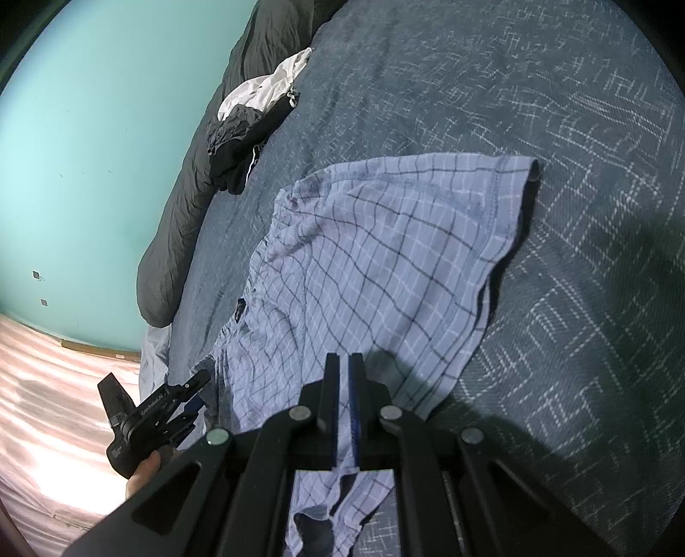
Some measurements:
Query: Camera-to-point (x=382, y=317) range?
Result: ~12.6 cm
Query: Need depth of point (x=214, y=211) from the camera.
Result: ~72.6 cm
Query: Could you check if point (x=409, y=282) is closer to the camera than 25 cm?
Result: yes
Query: How far apart are point (x=409, y=282) and point (x=314, y=273) in real space, point to point?
Result: ~8.3 cm
Query: Work out which of point (x=483, y=399) and point (x=451, y=103) is closer to the camera.
Result: point (x=483, y=399)
Query: how far apart point (x=451, y=103) and point (x=331, y=76)
Result: ~27.2 cm
Query: Depth estimate for point (x=331, y=76), please.
Result: ~28.2 cm
Query: How far is point (x=314, y=273) from where the picture was taken?
Result: ~18.2 cm
